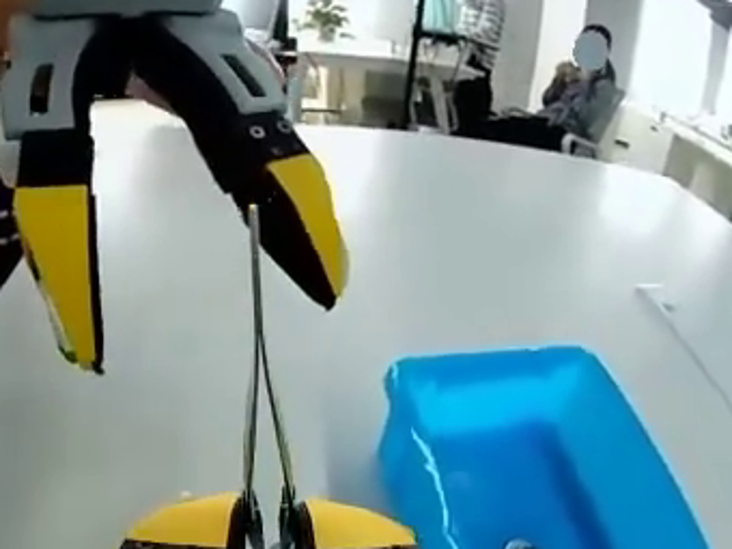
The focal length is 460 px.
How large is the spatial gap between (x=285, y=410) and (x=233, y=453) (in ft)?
0.124

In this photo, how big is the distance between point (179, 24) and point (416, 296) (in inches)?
9.69

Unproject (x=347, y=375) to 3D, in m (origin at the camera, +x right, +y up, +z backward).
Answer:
(-0.010, -0.058, -0.257)

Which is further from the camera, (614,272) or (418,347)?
(614,272)

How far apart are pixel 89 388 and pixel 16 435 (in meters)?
0.051

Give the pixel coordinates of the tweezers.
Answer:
(261, 395)

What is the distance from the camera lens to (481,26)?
194.5 cm

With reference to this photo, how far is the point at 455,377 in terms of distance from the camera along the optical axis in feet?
0.675

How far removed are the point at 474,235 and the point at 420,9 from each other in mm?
1574

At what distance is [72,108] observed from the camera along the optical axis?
0.354 feet

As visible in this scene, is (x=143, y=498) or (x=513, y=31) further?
(x=513, y=31)

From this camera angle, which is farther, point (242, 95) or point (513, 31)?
point (513, 31)

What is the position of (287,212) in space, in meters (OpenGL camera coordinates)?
(-0.025, 0.020, -0.143)

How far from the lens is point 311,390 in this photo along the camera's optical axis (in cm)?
24.2

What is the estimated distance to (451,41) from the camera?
1700 millimetres

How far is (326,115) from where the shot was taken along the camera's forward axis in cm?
313.0

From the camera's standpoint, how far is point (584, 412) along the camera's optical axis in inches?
8.59

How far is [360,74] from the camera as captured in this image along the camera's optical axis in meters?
2.713
